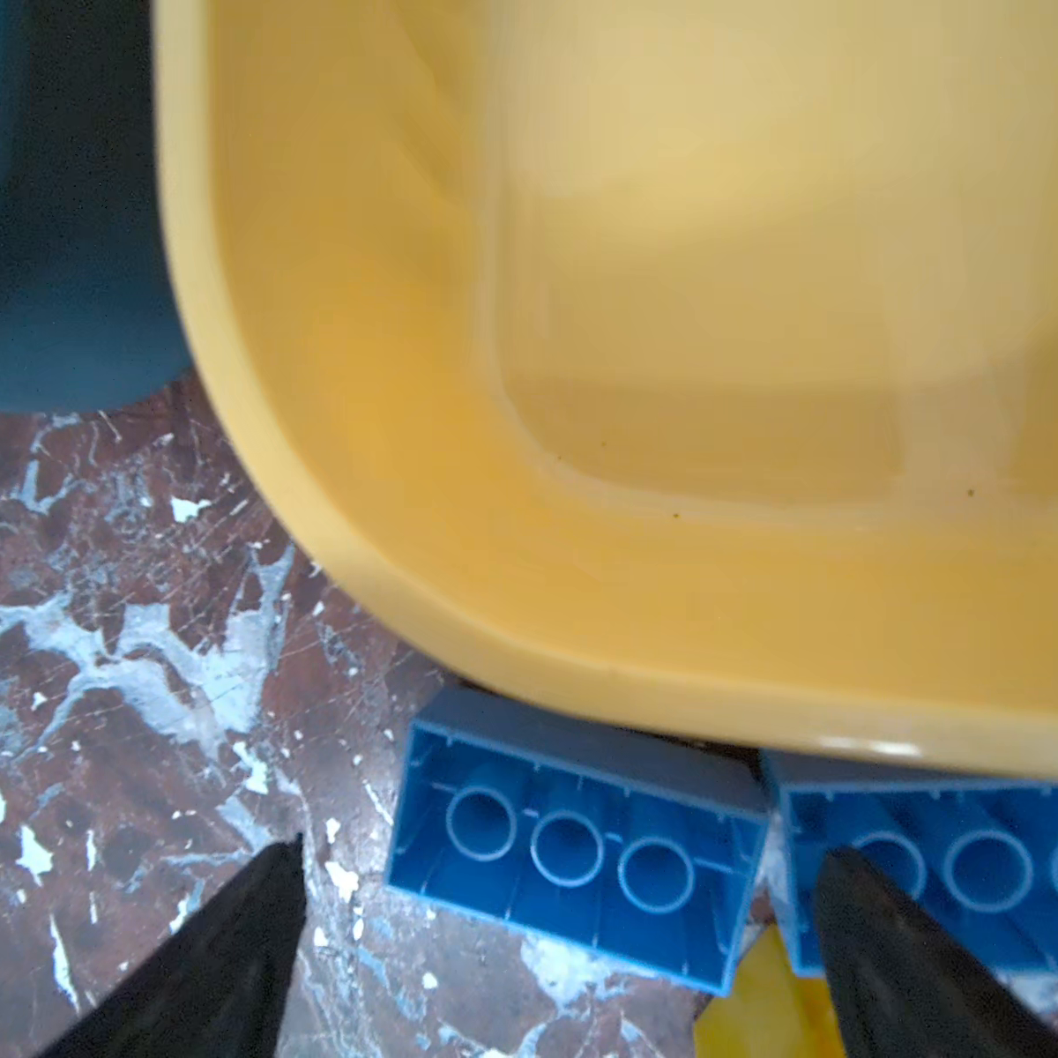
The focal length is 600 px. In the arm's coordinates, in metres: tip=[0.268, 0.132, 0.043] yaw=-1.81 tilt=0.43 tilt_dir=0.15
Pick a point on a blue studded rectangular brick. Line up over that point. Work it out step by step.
Blue studded rectangular brick: pixel (582, 831)
Going straight down, the gripper lands at: (558, 825)
Error right in the image ≈ 0.005 m
Error up in the image ≈ -0.003 m
Image right, in the arm's axes = (cos(yaw), sin(yaw)) = (cos(-1.81), sin(-1.81)) = (-0.237, -0.972)
Image up, in the arm's axes = (-sin(yaw), cos(yaw)) = (0.972, -0.237)
Move = error right × image right + error up × image up = 0.005 × (-0.237, -0.972) + (-0.003) × (0.972, -0.237) = (-0.004, -0.004) m
New position = tip + move = (0.268, 0.132) + (-0.004, -0.004) = (0.264, 0.128) m
Length of the move = √((-0.004)² + (-0.004)²) = 0.006 m
Lined up already (within 0.02 m)? 0.006 < 0.02, so yes
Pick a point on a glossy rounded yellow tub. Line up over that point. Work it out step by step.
Glossy rounded yellow tub: pixel (823, 372)
Going straight down, the gripper lands at: (558, 825)
Error right in the image ≈ 0.048 m
Error up in the image ≈ 0.077 m
Image right, in the arm's axes = (cos(yaw), sin(yaw)) = (cos(-1.81), sin(-1.81)) = (-0.237, -0.972)
Image up, in the arm's axes = (-sin(yaw), cos(yaw)) = (0.972, -0.237)
Move = error right × image right + error up × image up = 0.048 × (-0.237, -0.972) + 0.077 × (0.972, -0.237) = (0.063, -0.065) m
New position = tip + move = (0.268, 0.132) + (0.063, -0.065) = (0.331, 0.067) m
Length of the move = √(0.063² + (-0.065)²) = 0.091 m
Lined up already (within 0.02 m)? 0.091 ≥ 0.02, so no
